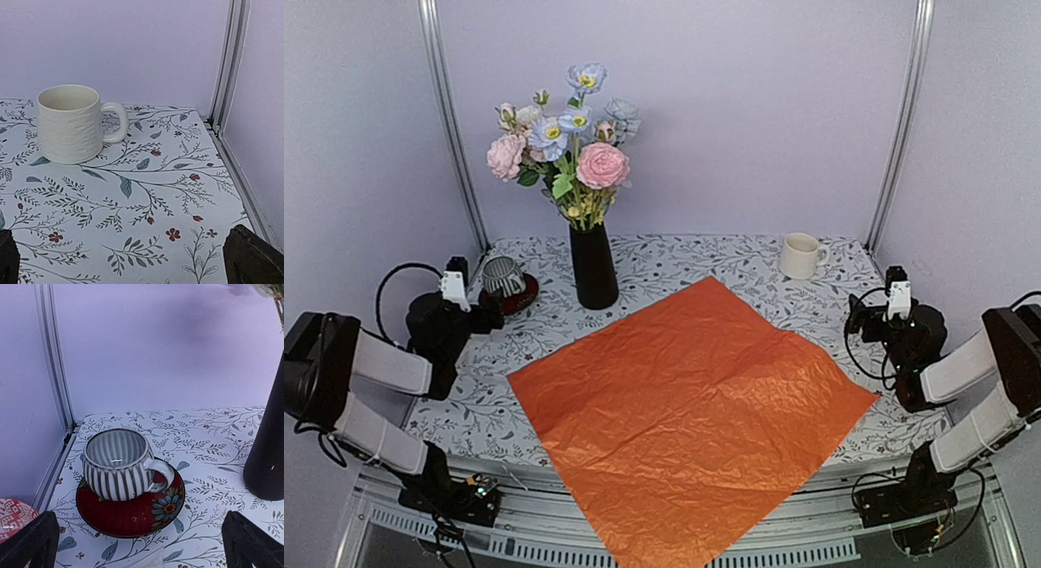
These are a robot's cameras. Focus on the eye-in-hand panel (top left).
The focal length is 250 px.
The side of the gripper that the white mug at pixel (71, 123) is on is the left.
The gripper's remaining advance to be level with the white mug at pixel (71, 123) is 8.7 inches.
